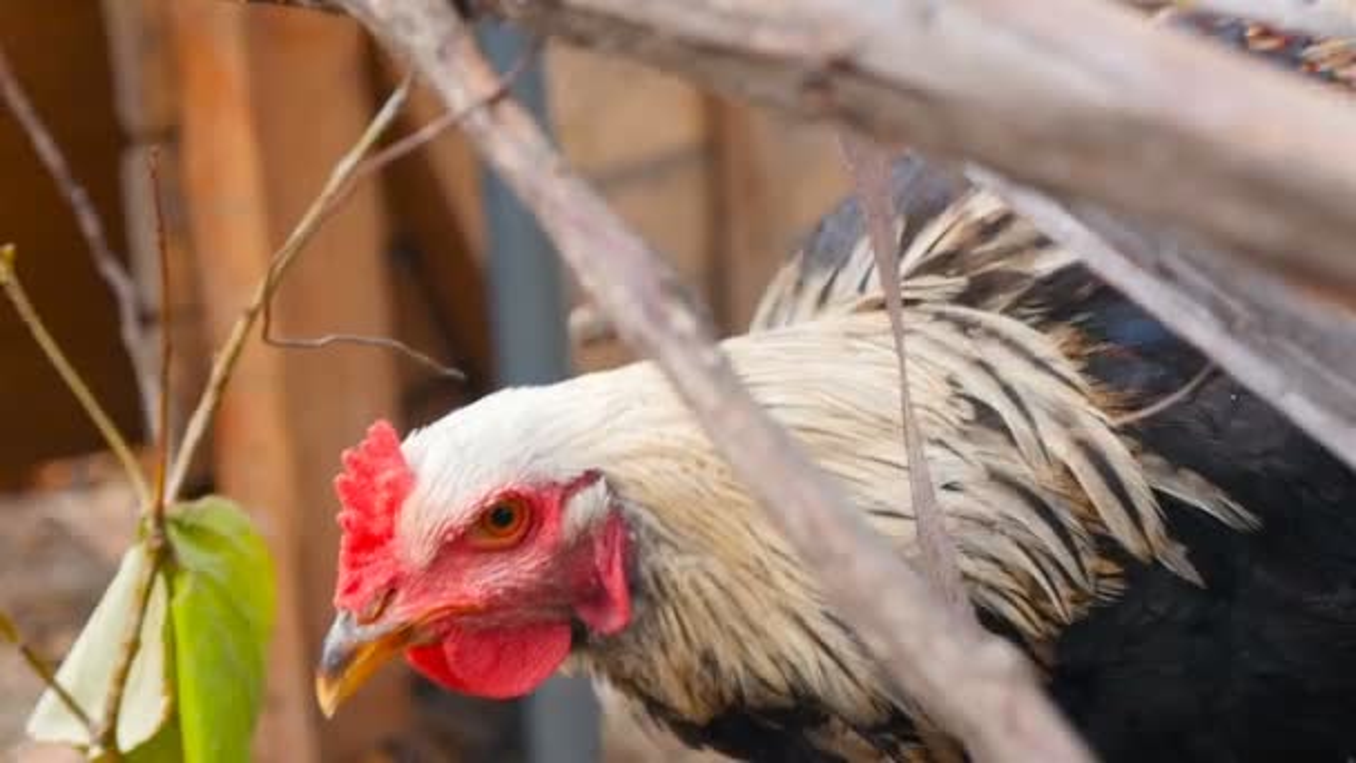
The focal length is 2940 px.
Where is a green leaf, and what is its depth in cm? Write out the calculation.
Pixel: (103, 661)
Endpoints: (79, 746), (148, 554)
Size in pixels = √((148 − 79)² + (746 − 554)²) = 204 px
Physical size ≈ 4.3 cm
Depth = focal length × physical size / size in pixels = 2940 × 4.3 / 204 = 62.0 cm
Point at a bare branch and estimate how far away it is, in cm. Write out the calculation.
Pixel: (888, 271)
Endpoints: (861, 137), (964, 614)
Size in pixels = √((964 − 861)² + (614 − 137)²) = 488 px
Physical size ≈ 8.2 cm
Depth = focal length × physical size / size in pixels = 2940 × 8.2 / 488 = 49.4 cm
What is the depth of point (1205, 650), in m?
0.666
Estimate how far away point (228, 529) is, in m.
0.624
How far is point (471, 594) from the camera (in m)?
0.643
